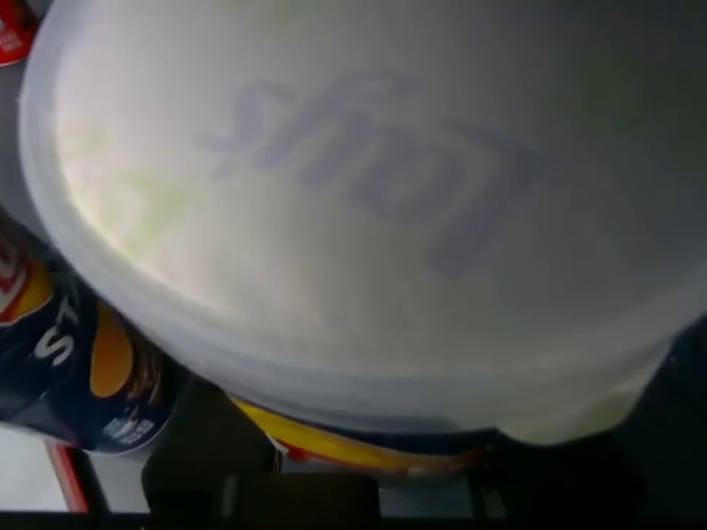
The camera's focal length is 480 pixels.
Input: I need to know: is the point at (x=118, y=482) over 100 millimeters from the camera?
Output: yep
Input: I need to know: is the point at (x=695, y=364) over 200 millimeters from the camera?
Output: yep
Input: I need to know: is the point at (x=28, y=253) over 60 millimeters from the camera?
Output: yep
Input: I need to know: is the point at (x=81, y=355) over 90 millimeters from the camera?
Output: yep
